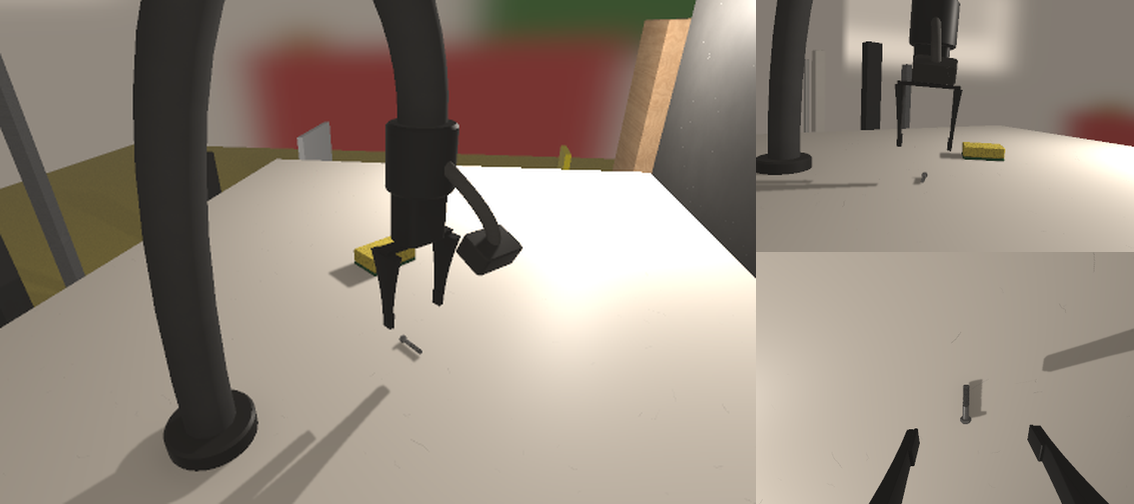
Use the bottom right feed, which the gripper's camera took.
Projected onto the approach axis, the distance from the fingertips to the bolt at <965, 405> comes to 0.05 m.
